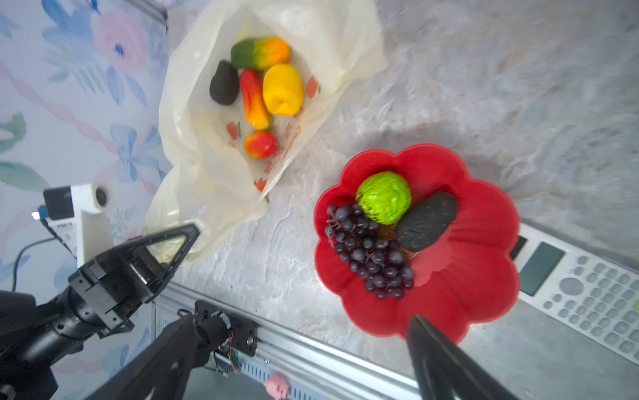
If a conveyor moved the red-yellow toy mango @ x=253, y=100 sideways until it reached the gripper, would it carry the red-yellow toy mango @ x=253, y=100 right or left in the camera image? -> right
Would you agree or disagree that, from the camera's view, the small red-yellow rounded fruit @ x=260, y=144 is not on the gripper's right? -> agree
